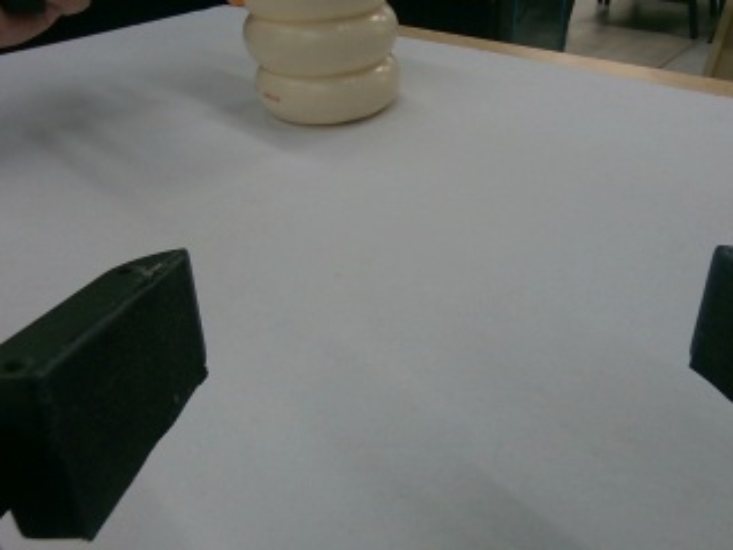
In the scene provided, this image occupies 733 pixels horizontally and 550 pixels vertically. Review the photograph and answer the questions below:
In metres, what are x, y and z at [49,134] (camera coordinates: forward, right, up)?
(0.369, -0.222, 0.099)

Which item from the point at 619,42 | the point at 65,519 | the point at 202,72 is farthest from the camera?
the point at 619,42

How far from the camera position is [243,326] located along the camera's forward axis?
198 millimetres

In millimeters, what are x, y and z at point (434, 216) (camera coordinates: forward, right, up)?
(245, 34, 29)

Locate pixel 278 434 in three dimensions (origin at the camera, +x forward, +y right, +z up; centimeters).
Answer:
(15.8, -2.7, -5.0)

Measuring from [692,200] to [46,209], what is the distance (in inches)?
13.30

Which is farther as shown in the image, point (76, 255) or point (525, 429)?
point (76, 255)

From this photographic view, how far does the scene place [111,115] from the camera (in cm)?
38.7

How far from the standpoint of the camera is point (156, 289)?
0.256 feet

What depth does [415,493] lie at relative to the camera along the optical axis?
0.137 metres

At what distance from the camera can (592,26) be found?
3.069m

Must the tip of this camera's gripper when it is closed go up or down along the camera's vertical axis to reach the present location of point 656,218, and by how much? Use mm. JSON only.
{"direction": "up", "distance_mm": 33}

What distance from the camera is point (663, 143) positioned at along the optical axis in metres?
0.282

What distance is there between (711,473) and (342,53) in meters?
0.285

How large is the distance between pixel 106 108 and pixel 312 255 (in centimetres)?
27.2

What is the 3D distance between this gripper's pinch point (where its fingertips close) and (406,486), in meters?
0.060

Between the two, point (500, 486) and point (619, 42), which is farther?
point (619, 42)

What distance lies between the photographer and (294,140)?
327 mm

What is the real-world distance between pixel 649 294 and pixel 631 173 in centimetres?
10.2

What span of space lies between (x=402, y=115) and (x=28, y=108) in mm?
295

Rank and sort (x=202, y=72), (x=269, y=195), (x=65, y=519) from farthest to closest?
1. (x=202, y=72)
2. (x=269, y=195)
3. (x=65, y=519)

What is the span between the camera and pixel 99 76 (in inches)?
18.43

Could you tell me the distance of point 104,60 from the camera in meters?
0.508

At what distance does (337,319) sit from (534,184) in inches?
5.36

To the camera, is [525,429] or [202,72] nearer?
[525,429]

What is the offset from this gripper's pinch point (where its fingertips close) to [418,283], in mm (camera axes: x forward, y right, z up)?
(96, 3, 3)

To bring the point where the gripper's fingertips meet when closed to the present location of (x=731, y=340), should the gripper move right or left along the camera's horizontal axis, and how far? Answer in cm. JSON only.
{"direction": "right", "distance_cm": 4.1}
